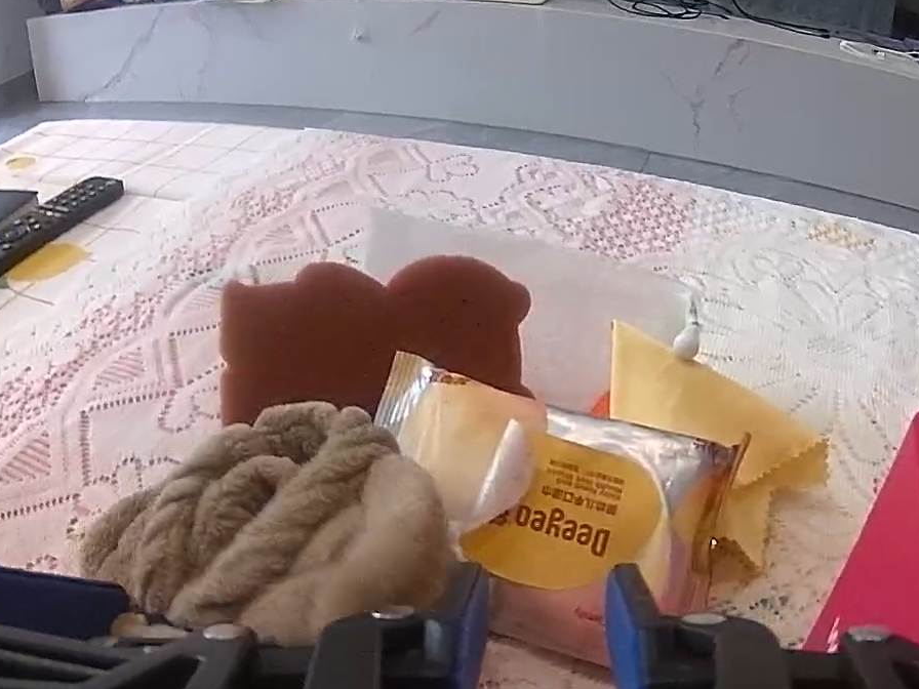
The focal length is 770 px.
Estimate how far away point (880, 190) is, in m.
1.52
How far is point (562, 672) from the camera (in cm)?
22.7
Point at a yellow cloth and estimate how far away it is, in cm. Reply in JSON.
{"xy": [661, 390], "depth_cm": 26.5}
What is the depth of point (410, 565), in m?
0.17
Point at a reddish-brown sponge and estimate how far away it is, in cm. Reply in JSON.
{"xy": [324, 334], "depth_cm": 27.0}
